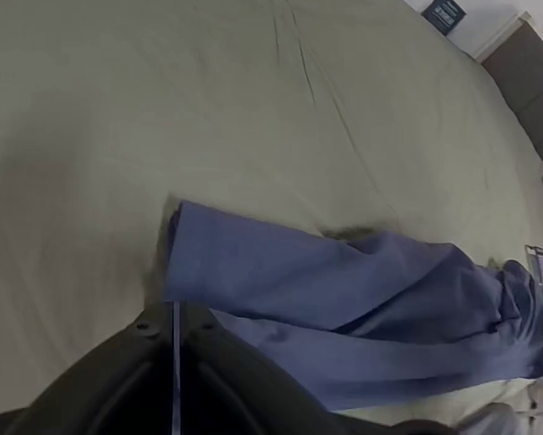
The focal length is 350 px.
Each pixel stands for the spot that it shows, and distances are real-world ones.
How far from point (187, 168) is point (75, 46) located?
11.4cm

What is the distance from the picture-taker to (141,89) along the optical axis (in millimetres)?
210

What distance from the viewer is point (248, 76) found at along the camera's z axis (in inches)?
11.16

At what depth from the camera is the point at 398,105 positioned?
46.9cm

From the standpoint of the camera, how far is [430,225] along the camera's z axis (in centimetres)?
41.0

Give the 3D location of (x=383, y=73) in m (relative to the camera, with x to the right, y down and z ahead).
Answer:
(0.175, -0.203, 0.483)

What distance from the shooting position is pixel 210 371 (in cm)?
8.1

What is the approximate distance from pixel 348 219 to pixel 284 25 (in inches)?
8.88

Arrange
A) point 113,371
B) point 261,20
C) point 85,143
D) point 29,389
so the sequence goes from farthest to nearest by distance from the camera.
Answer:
point 261,20 → point 85,143 → point 29,389 → point 113,371

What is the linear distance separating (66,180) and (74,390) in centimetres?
13.2

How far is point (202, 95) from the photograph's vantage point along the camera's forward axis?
0.796 feet

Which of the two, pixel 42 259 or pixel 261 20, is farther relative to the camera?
pixel 261 20

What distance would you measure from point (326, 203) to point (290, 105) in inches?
3.68

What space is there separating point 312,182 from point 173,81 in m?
0.14

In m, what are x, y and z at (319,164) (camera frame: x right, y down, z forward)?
(0.042, -0.045, 0.304)

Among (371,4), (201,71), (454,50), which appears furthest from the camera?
(454,50)

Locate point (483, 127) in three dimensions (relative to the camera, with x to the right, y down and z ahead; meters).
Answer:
(0.590, -0.209, 0.842)

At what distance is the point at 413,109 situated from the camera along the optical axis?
0.51 meters

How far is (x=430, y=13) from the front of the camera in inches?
46.51

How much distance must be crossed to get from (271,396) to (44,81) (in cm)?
20.3

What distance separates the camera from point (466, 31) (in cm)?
125.0

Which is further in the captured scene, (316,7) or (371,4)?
(371,4)

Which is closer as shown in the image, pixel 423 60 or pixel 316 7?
pixel 316 7
